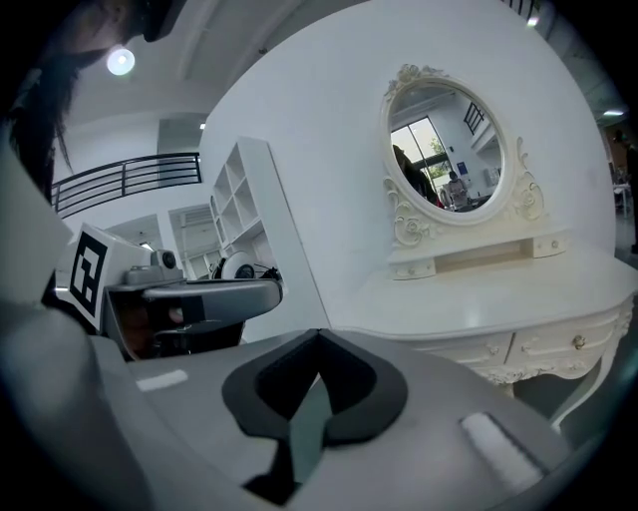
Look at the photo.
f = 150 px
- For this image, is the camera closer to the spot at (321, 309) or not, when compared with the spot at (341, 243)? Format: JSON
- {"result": false}
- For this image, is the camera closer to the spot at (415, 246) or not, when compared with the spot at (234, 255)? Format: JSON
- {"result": true}
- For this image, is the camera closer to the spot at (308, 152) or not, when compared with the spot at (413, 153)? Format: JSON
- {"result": false}
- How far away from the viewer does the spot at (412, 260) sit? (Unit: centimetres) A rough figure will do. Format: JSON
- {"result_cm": 49}
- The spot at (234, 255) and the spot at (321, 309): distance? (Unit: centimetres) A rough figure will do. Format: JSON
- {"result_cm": 76}
